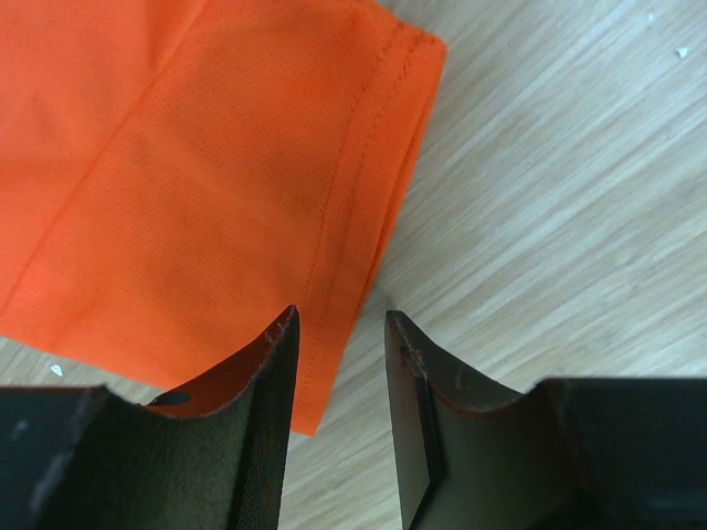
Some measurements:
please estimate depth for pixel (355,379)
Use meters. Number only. 0.166
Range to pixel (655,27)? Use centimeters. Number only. 10.9
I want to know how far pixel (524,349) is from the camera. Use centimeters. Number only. 15.0
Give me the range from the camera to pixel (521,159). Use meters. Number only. 0.126
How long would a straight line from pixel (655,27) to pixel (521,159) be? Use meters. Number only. 0.044
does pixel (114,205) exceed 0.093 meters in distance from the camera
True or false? true
